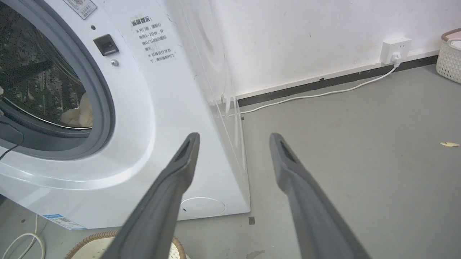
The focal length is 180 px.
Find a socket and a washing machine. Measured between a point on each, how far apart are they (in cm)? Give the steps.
Socket: pixel (396, 45), depth ≈ 66.7 cm
Washing machine: pixel (116, 78), depth ≈ 24.3 cm
Offset across the image ≈ 86.5 cm
Depth offset = 66.7 - 24.3 = 42.4 cm
Distance = √(offset across the image² + depth offset²) = √(86.5² + 42.4²) = 96.3 cm
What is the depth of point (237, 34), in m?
0.67
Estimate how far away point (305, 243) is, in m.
0.06
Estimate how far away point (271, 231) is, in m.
0.44
